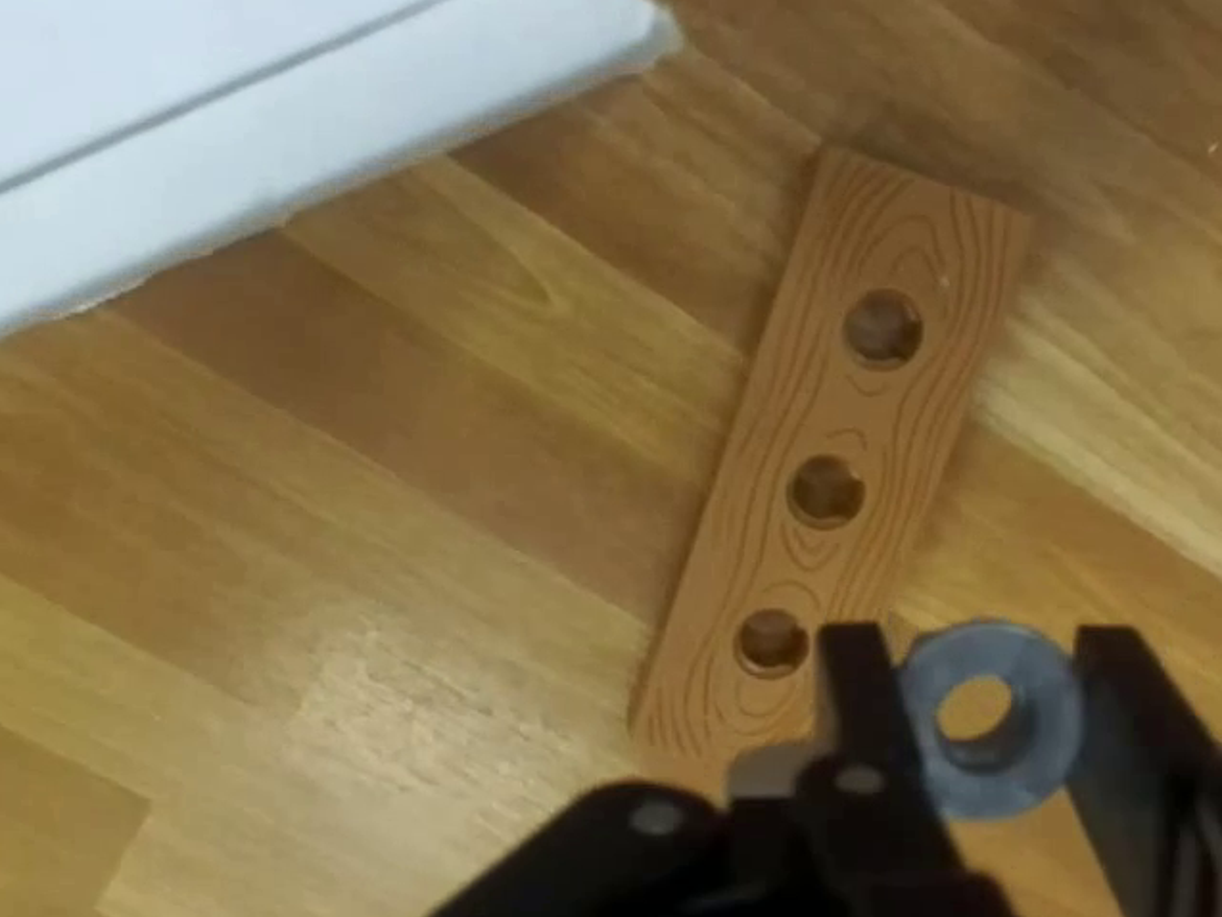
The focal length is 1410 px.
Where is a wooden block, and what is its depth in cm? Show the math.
Position in the image: (910, 252)
Edges: (724, 455), (922, 523)
Size in pixels = √((922 − 724)² + (523 − 455)²) = 209 px
True size ≈ 3.9 cm
Depth = focal length × true size / size in pixels = 1410 × 3.9 / 209 = 26.3 cm
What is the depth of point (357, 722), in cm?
26.8
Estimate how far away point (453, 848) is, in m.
0.277
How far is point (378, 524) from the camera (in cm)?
25.7
